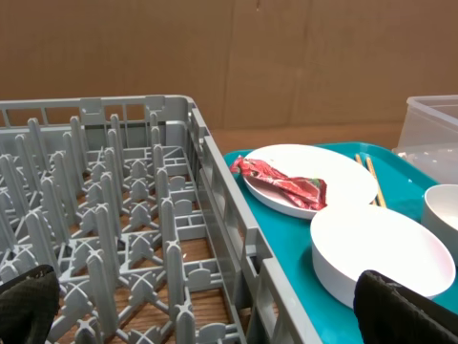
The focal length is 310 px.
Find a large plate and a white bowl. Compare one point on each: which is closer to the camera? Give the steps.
Large plate: pixel (309, 161), depth ≈ 49.5 cm
White bowl: pixel (366, 238), depth ≈ 32.9 cm
Compare the depths: 32.9 < 49.5
Closer: white bowl
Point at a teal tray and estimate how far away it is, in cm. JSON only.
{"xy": [405, 182], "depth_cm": 46.7}
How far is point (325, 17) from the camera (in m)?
0.555
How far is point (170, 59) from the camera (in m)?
0.539
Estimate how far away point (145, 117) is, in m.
0.474
